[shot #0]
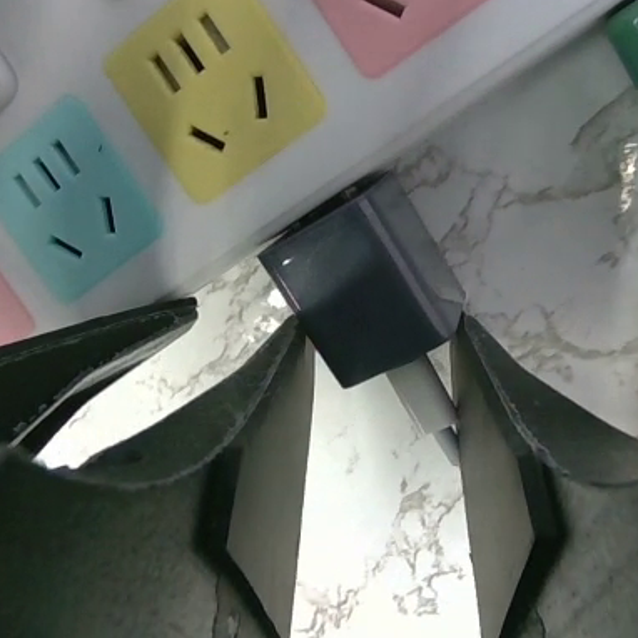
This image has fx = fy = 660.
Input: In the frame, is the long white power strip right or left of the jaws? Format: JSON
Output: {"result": "left"}
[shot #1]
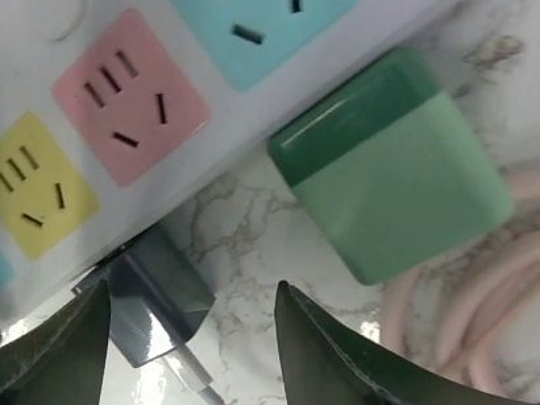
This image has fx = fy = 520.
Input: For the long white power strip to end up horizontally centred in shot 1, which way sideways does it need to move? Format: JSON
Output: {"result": "right"}
